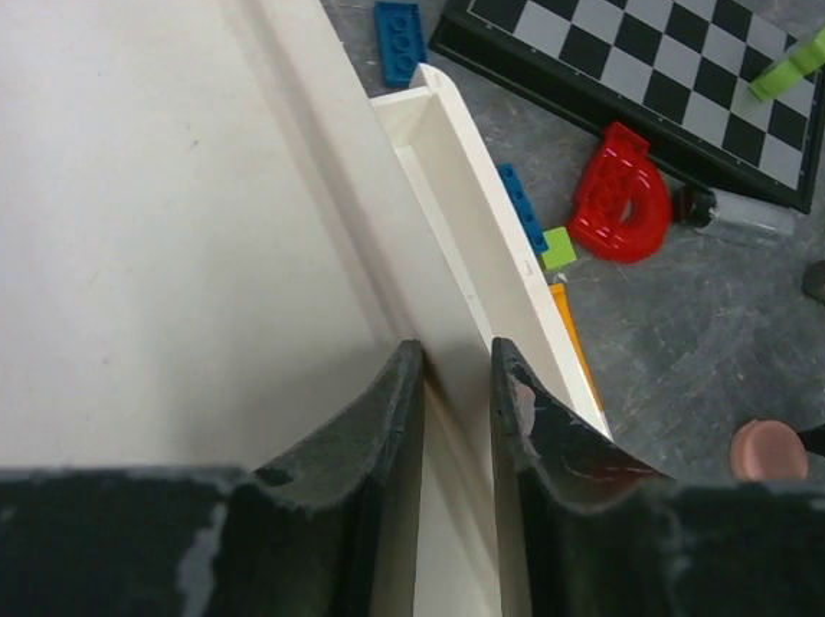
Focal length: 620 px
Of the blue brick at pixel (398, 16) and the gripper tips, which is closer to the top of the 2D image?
the blue brick at pixel (398, 16)
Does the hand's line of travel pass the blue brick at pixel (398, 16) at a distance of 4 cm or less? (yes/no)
no
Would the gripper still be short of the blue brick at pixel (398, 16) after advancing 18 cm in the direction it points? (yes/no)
yes
